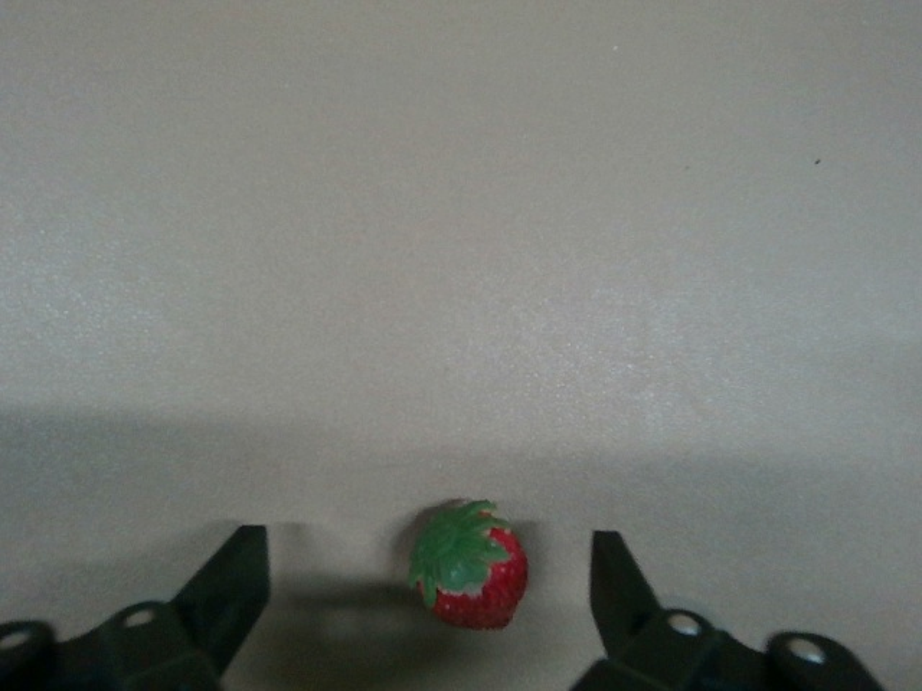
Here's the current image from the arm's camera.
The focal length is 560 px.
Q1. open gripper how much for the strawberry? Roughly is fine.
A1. 3 cm

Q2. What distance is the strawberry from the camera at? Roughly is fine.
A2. 14 cm

